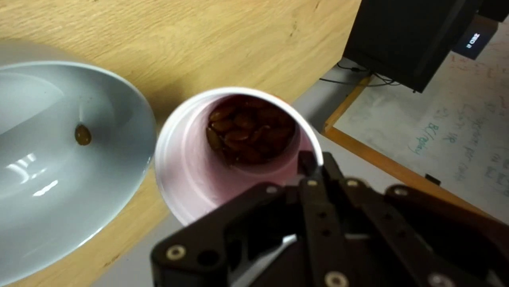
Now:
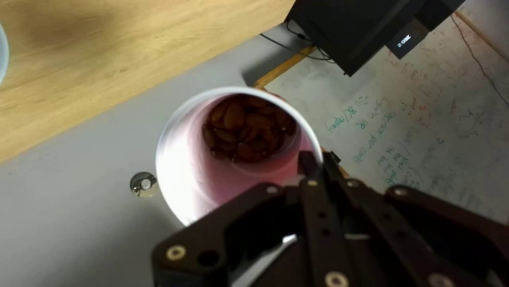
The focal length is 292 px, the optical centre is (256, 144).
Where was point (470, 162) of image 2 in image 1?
out of view
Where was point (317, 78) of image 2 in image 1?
[384, 104]
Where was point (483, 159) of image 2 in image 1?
out of view
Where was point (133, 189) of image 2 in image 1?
hidden
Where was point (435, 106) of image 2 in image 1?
out of view
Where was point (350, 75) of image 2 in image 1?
[420, 91]
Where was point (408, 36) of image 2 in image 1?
[477, 34]
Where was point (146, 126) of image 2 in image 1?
hidden
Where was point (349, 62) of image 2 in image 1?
[417, 77]
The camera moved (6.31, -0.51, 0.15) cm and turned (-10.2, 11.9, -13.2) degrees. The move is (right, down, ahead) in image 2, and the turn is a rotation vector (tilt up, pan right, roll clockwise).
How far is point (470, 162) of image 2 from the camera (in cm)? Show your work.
Same point in image 1: out of view, so can't triangulate
Depth: about 143.7 cm
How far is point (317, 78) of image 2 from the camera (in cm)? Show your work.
Same point in image 1: (384, 104)
Lens distortion: small
Corrected for the turn = (384, 104) rotated by (10.2, -11.9, 13.2) degrees = (331, 77)
Shift in x = 331 - 317 = 14 px
Pixels from centre = 331 - 256 = 75 px
Depth = (focal length * move right - pixels from centre * move ahead) / shift = (292 * 6.31 - 75 * 0.15) / 14 = (1842.52 - 11.25) / 14 = 1831.27 / 14 = 130.8 cm
